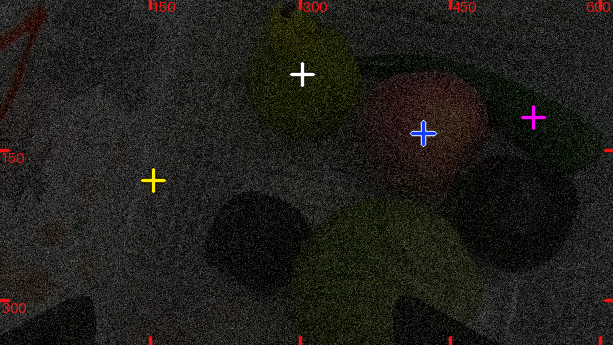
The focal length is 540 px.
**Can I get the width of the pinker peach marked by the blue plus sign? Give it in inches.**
The span of the pinker peach marked by the blue plus sign from edge to edge is 2.6 in.

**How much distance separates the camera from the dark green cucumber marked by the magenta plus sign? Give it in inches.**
The dark green cucumber marked by the magenta plus sign lies at roughly 11.6 in from the camera.

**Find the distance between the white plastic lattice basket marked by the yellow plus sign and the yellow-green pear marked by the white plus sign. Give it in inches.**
The real-world distance between the white plastic lattice basket marked by the yellow plus sign and the yellow-green pear marked by the white plus sign is approximately 4.0 in.

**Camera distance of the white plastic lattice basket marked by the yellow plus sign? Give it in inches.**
The white plastic lattice basket marked by the yellow plus sign appears at a camera distance of 10.9 in.

